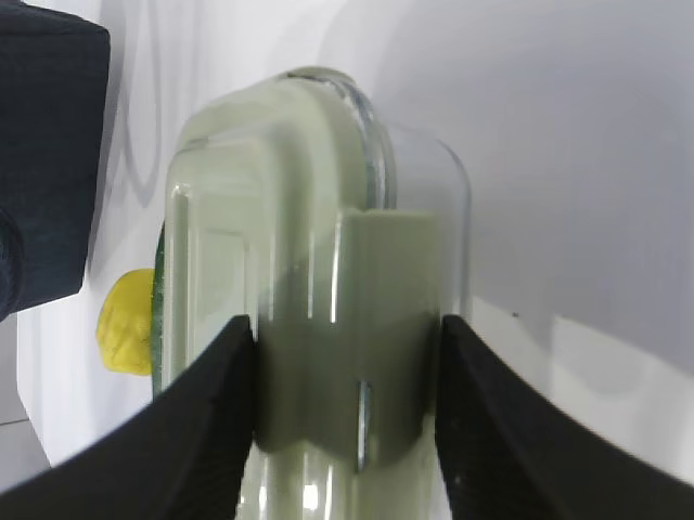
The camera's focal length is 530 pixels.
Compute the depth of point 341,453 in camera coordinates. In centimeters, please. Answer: approx. 9.5 cm
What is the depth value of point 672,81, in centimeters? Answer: approx. 11.2 cm
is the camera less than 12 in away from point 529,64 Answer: yes
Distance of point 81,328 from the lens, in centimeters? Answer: approx. 49.1 cm
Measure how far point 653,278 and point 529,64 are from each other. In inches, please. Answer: approx. 2.4 in
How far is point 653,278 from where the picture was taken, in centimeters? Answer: approx. 11.6 cm
